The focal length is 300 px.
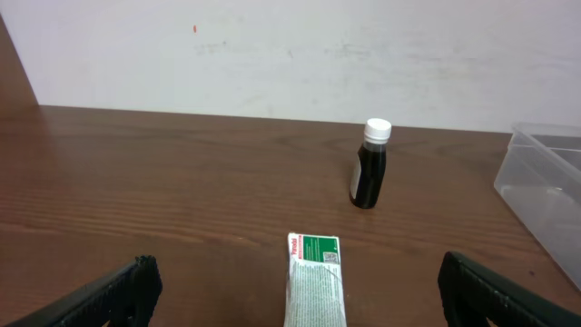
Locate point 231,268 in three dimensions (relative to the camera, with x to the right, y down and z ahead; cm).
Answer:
(-6.1, 10.5, 29.8)

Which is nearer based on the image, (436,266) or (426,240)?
(436,266)

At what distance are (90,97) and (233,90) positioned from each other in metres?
0.316

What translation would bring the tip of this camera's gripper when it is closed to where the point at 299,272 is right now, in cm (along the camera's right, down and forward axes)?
(0.7, 6.1, 16.4)

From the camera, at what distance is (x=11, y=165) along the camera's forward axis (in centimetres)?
43.5

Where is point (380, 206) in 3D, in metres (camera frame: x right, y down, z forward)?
(0.117, 0.056, 0.392)

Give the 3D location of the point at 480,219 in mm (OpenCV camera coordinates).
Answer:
(245, 71, 380)

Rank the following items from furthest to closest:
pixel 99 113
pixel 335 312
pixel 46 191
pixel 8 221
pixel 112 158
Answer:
pixel 99 113 > pixel 112 158 > pixel 46 191 > pixel 8 221 > pixel 335 312

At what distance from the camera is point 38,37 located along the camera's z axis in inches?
22.56

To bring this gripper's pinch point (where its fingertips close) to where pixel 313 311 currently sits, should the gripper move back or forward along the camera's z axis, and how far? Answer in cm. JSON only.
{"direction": "forward", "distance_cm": 13.3}

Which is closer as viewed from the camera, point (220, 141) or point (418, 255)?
point (418, 255)

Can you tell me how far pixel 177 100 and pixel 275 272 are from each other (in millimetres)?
463

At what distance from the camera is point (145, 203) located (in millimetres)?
376

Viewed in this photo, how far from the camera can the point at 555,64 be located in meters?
0.543

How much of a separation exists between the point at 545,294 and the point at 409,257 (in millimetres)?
128

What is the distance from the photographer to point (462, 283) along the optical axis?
0.270 ft

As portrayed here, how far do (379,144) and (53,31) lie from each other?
2.137ft

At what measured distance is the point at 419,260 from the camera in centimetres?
31.8

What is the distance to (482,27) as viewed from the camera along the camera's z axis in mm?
515

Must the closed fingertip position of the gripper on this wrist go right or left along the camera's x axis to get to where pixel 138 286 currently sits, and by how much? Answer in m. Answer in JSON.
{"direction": "left", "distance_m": 0.043}

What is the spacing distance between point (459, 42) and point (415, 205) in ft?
1.102

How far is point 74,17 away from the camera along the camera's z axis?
0.551m

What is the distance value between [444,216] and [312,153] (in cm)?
22.0

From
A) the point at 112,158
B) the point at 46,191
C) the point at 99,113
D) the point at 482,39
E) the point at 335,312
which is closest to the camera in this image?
the point at 335,312

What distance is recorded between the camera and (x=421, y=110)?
598 mm

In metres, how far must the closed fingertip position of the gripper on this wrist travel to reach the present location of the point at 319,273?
0.177

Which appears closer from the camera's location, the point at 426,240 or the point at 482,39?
the point at 426,240
